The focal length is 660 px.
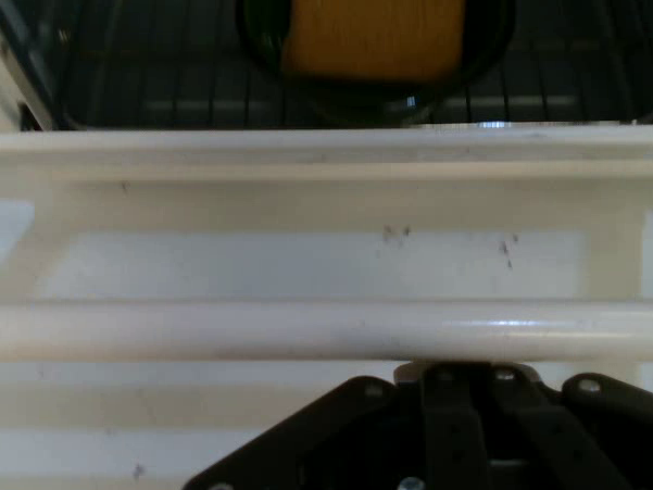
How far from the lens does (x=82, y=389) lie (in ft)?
1.264

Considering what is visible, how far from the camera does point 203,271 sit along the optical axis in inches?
16.24

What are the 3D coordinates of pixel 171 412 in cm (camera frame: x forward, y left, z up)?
(37.6, 8.8, -9.5)

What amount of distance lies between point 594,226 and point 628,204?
0.095 ft

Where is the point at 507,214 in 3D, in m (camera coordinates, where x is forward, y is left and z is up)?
(0.425, -0.117, 0.020)

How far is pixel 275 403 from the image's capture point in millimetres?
375

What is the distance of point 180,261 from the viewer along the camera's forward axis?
1.368 feet

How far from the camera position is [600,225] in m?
0.417

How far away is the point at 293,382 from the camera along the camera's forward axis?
1.246ft

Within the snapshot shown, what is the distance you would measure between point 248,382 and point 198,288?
0.067 meters

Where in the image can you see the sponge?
(374, 30)

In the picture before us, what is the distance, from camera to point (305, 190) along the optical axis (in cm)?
44.2

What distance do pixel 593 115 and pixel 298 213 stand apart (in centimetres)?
21.7

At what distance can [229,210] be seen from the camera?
0.437 metres

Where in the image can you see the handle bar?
(331, 329)
